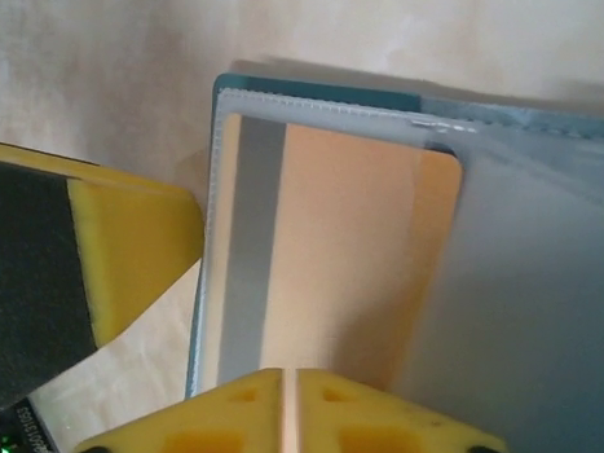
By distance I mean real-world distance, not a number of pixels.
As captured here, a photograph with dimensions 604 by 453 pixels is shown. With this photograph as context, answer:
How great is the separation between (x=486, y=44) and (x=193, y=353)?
113 mm

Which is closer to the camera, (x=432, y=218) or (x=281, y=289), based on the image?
(x=432, y=218)

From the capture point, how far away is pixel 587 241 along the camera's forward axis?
0.069 meters

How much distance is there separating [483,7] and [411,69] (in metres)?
0.016

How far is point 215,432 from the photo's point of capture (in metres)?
0.072

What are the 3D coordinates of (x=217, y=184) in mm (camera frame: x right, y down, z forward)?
(-20, -10, 121)

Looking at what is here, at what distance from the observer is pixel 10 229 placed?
0.097 m

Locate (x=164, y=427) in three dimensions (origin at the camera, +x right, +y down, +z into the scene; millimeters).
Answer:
(-19, 27, 70)

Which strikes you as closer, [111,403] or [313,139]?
[313,139]

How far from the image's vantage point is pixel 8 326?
0.326 ft

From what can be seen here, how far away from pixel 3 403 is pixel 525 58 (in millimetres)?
115

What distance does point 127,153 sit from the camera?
6.90 inches

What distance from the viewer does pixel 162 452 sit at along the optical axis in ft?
0.219

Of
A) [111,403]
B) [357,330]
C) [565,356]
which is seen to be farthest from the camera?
[111,403]

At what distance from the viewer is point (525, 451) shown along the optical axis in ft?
0.259

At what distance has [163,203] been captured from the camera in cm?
11.8

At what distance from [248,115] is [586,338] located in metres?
0.075

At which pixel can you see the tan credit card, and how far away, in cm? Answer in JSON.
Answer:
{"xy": [352, 260], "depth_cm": 9.7}
